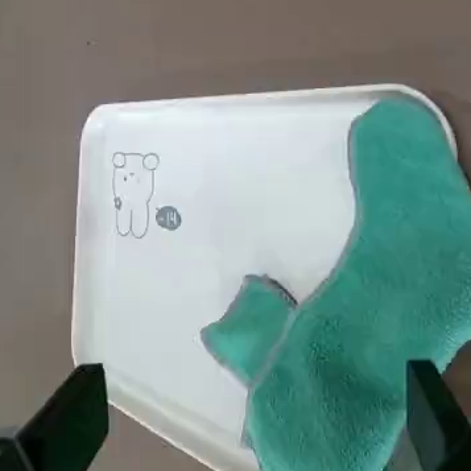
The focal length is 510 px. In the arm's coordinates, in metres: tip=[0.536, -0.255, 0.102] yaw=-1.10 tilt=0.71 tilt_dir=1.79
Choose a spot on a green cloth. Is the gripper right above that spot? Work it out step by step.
Green cloth: pixel (395, 301)
Where the gripper would land: (379, 323)
Error right in the picture ≈ 0.006 m
Error up in the picture ≈ 0.009 m
Picture right, in the arm's axes = (cos(yaw), sin(yaw)) = (cos(-1.10), sin(-1.10)) = (0.454, -0.891)
Picture up, in the arm's axes = (-sin(yaw), cos(yaw)) = (0.891, 0.454)
Move = error right × picture right + error up × picture up = 0.006 × (0.454, -0.891) + 0.009 × (0.891, 0.454) = (0.011, -0.001) m
Goal = tip + move = (0.536, -0.255) + (0.011, -0.001) = (0.547, -0.256) m
Length of the move = √(0.011² + (-0.001)²) = 0.011 m
Lined up (within 0.02 m)? 0.011 < 0.02, so yes
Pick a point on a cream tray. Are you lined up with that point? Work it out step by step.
Cream tray: pixel (190, 251)
Where the gripper would land: (379, 323)
Error right in the picture ≈ -0.158 m
Error up in the picture ≈ 0.020 m
Picture right, in the arm's axes = (cos(yaw), sin(yaw)) = (cos(-1.10), sin(-1.10)) = (0.454, -0.891)
Picture up, in the arm's axes = (-sin(yaw), cos(yaw)) = (0.891, 0.454)
Move = error right × picture right + error up × picture up = -0.158 × (0.454, -0.891) + 0.020 × (0.891, 0.454) = (-0.054, 0.150) m
Goal = tip + move = (0.536, -0.255) + (-0.054, 0.150) = (0.482, -0.105) m
Length of the move = √((-0.054)² + 0.150²) = 0.159 m
Lined up (within 0.02 m)? 0.159 ≥ 0.02, so no
